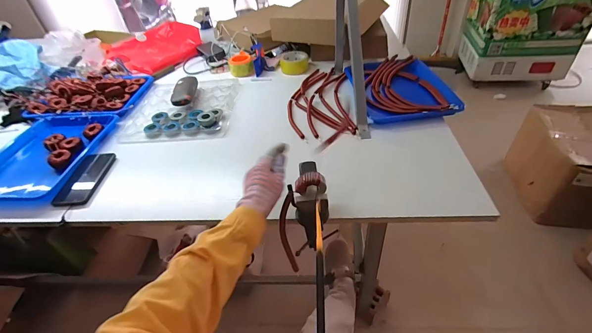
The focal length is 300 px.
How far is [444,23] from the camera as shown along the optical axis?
2.310m

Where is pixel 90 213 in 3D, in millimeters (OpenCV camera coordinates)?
(-437, 100, 634)

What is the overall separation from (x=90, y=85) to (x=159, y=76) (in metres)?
0.218

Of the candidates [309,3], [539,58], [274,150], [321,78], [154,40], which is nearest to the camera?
[274,150]

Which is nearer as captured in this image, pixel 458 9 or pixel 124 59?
pixel 124 59

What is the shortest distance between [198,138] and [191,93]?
0.194 m

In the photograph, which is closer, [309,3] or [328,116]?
[328,116]

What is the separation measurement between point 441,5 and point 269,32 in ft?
5.940

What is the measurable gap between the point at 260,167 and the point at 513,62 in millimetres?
2202

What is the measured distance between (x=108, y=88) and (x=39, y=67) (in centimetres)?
33.6

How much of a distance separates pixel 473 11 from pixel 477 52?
13.69 inches

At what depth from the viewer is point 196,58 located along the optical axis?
1183mm

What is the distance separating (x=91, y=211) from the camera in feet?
2.085

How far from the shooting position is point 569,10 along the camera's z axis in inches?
65.89

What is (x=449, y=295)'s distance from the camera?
137.4cm

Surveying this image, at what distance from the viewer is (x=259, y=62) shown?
1026 millimetres

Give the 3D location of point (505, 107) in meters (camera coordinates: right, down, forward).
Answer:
(1.378, -0.390, 1.967)

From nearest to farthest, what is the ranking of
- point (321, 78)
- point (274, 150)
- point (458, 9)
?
1. point (274, 150)
2. point (321, 78)
3. point (458, 9)

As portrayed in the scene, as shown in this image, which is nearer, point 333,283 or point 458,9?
point 333,283

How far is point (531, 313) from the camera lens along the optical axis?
1218 mm

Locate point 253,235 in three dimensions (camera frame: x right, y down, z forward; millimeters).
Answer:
(-60, 97, 421)

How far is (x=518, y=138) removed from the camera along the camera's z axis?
4.911ft

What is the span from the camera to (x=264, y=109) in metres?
0.874
